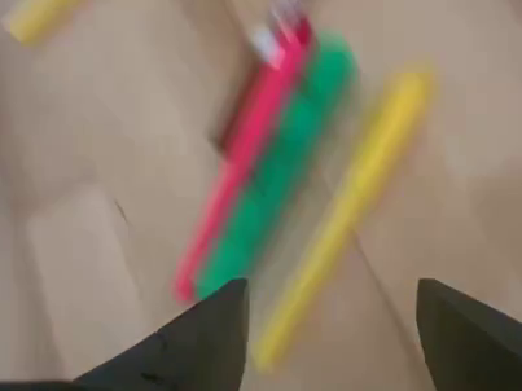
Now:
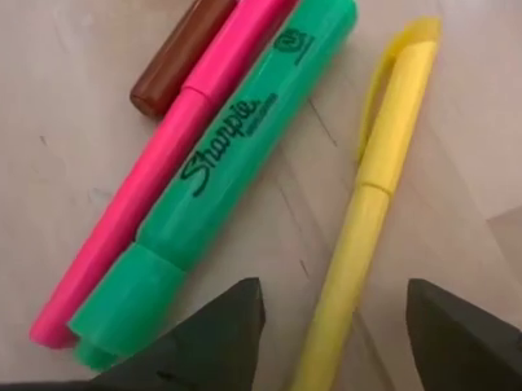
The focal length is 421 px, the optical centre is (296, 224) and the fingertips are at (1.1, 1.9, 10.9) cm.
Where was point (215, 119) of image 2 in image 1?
[266, 151]
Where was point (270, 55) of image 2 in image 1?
[297, 102]
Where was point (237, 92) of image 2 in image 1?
[283, 134]
